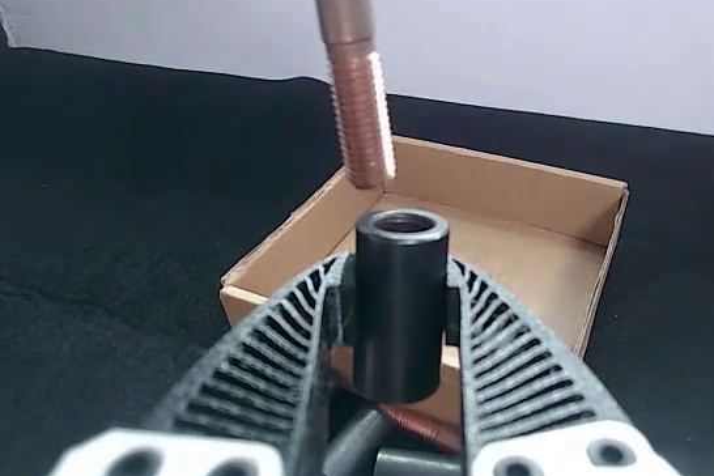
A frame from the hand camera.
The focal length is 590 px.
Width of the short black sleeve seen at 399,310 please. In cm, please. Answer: Something like 2.0 centimeters.
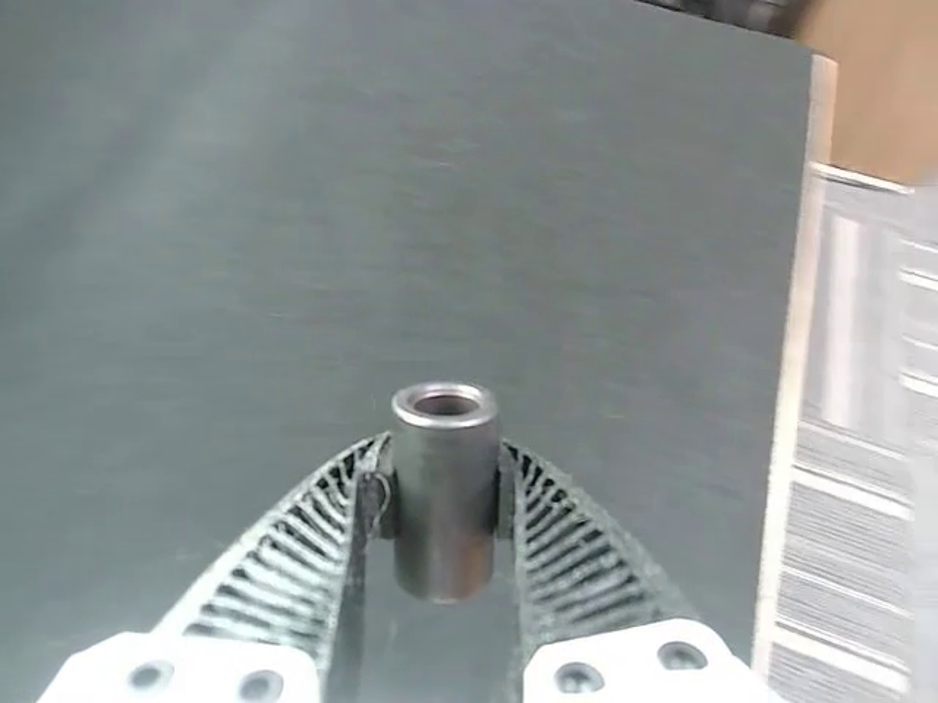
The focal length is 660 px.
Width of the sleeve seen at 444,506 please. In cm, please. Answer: Something like 2.0 centimeters.
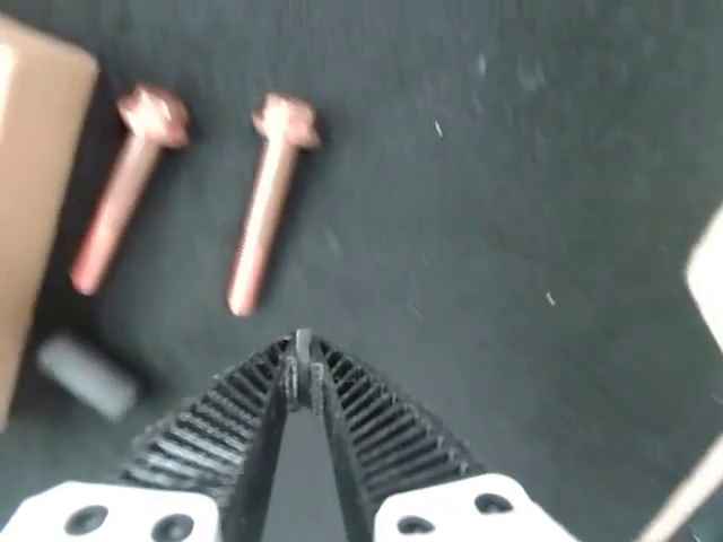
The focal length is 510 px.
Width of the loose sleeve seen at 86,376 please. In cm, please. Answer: Something like 1.7 centimeters.
